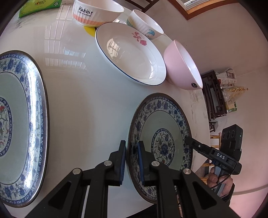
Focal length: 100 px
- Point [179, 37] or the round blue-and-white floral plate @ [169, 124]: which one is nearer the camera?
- the round blue-and-white floral plate @ [169, 124]
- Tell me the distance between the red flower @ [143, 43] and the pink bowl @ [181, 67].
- 11.6 centimeters
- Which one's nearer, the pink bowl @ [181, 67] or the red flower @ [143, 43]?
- the pink bowl
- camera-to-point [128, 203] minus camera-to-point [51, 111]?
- 3.1 centimeters
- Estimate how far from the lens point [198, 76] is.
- 25.7 centimeters
